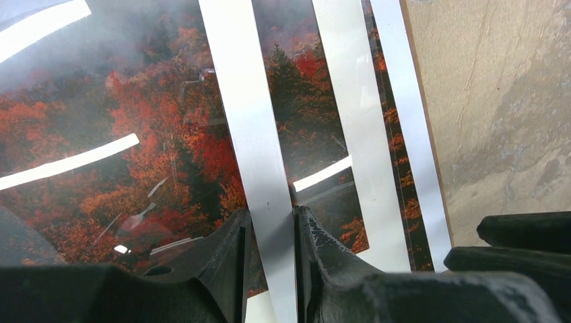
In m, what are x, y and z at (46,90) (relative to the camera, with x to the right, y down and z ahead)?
(-0.105, -0.032, 0.123)

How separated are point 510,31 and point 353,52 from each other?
0.342ft

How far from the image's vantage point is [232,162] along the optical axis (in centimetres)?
14.9

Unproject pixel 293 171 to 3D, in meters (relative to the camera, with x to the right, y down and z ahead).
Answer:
(0.002, 0.004, 0.157)

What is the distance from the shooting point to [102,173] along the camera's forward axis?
5.36 inches

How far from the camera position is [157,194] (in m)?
0.14

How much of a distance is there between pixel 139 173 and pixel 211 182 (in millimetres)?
34

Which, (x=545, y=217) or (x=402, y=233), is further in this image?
(x=402, y=233)

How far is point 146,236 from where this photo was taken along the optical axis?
0.484ft

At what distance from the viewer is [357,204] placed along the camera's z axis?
171 millimetres

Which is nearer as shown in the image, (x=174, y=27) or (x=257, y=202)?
(x=174, y=27)

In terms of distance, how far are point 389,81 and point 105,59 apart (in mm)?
140

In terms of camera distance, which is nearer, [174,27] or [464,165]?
[174,27]

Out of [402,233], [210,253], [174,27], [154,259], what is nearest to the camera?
[210,253]

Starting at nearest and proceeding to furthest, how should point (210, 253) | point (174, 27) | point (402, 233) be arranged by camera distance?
point (210, 253) < point (174, 27) < point (402, 233)

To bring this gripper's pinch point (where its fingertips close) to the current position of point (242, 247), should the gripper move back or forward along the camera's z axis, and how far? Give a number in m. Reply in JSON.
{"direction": "back", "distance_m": 0.041}

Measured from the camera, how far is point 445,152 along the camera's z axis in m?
0.18

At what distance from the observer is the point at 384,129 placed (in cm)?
16.5

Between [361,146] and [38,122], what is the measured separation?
0.511 feet

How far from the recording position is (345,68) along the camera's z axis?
15.1cm

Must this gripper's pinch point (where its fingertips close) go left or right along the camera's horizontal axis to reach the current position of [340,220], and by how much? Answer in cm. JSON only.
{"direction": "right", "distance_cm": 3.8}

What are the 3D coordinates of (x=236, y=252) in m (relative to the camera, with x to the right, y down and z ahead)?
(-0.018, 0.030, 0.097)

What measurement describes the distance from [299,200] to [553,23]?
0.19 meters

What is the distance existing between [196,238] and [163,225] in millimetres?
18

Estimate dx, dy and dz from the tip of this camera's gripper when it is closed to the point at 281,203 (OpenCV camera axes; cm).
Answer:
(0.3, -0.3, 1.1)

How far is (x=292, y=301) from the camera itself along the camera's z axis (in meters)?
0.17

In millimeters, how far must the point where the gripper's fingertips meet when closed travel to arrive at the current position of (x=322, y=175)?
35
